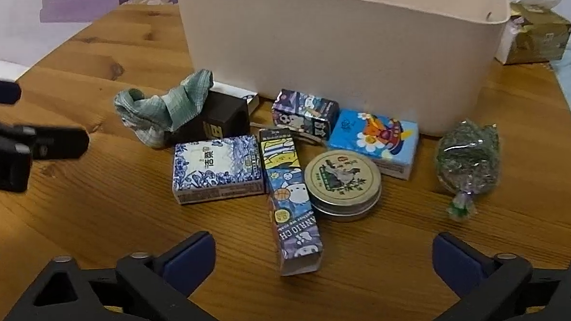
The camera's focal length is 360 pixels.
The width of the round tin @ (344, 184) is 49 millimetres.
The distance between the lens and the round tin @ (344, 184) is 237 millimetres.
